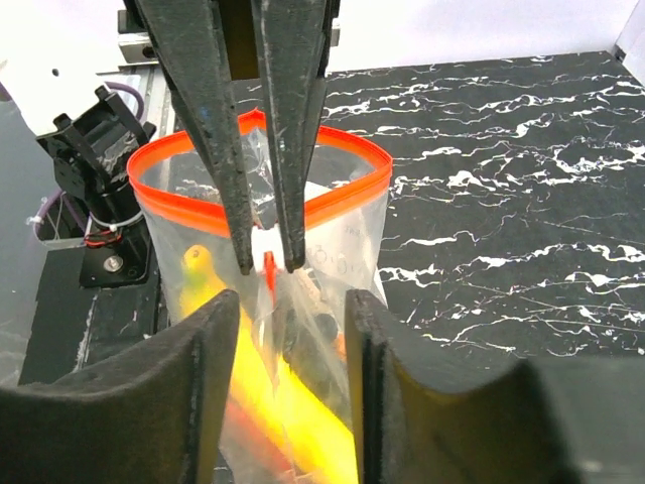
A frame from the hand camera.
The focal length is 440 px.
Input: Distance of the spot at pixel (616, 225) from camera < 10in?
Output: Nope
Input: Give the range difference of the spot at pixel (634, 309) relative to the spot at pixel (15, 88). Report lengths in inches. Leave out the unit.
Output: 3.4
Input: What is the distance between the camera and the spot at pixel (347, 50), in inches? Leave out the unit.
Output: 27.0
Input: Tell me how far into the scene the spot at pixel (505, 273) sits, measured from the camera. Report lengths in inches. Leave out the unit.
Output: 18.3
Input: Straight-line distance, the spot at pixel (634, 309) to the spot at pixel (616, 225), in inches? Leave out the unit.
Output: 4.4
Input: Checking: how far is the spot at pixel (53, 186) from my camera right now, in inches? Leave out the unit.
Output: 21.1
